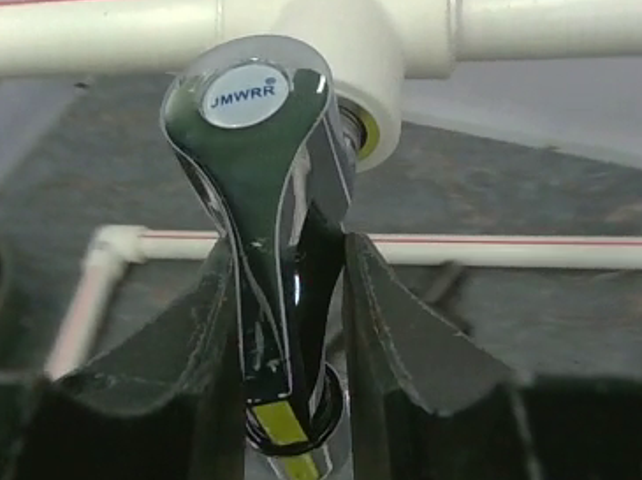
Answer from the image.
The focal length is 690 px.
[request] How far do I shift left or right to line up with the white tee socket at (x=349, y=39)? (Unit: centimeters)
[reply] right: 1.2 centimeters
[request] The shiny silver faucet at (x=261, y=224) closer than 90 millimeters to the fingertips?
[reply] yes
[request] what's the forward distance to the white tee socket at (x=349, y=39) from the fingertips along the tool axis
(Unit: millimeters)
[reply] ~48 millimeters
